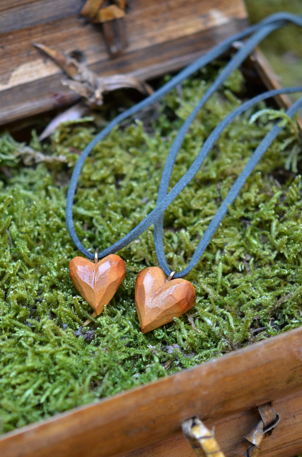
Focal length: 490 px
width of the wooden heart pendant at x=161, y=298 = 0.9 in
